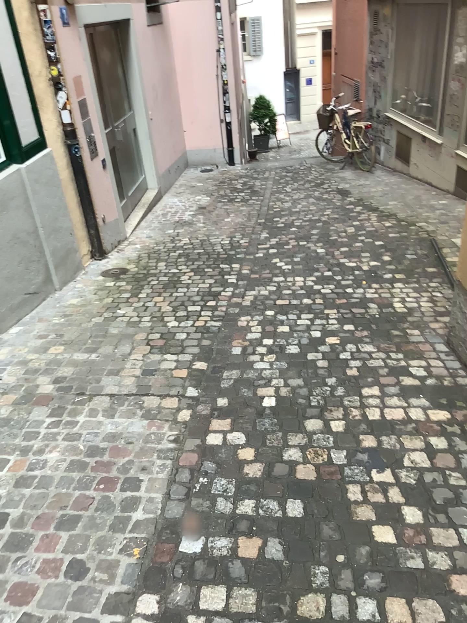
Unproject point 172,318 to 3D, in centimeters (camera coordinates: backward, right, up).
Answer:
(-374, -43, -10)

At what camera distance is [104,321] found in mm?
3746

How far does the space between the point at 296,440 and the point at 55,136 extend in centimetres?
340

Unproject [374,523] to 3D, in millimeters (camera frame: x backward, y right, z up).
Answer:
(-1946, 532, -817)

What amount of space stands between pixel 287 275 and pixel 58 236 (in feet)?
6.47

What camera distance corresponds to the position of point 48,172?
14.0ft

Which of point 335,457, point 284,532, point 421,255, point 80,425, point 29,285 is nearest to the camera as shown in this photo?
point 284,532

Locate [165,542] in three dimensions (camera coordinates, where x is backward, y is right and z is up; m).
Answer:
(-1.92, -0.25, -0.88)

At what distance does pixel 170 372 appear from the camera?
3057 millimetres

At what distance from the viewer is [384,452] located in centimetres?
229

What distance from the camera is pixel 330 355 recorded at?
10.3 feet

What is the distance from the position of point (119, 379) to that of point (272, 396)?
2.93 ft

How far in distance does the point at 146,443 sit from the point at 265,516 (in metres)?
0.72

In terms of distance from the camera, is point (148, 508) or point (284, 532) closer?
point (284, 532)

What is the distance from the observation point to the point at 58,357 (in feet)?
10.7

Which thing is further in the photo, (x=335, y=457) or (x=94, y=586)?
(x=335, y=457)

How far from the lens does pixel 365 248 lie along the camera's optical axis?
4.97 metres

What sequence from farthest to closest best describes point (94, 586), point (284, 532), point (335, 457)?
point (335, 457) → point (284, 532) → point (94, 586)

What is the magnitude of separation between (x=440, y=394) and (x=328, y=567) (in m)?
1.23

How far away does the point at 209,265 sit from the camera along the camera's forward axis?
482 cm

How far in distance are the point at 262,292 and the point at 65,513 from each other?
2435 mm

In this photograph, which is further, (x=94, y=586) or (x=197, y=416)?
(x=197, y=416)

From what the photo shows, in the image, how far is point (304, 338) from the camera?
337 cm
